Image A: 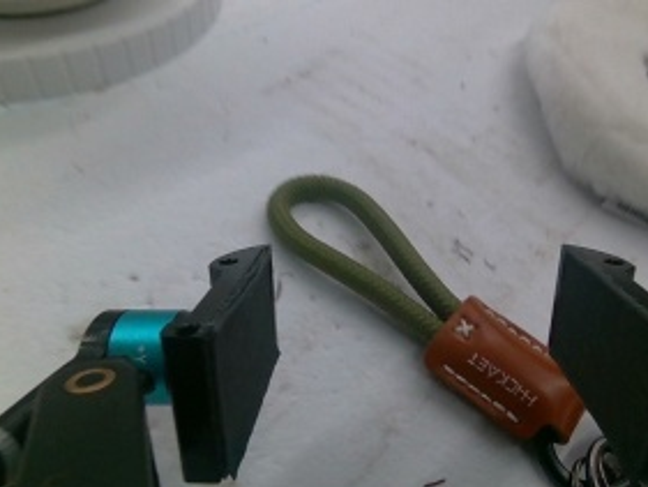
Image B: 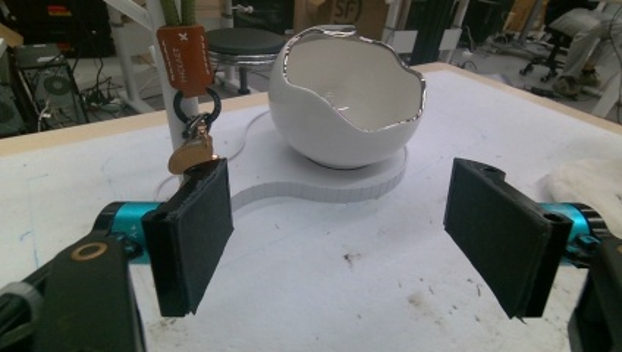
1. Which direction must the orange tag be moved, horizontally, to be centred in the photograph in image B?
right
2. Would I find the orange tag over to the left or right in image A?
right
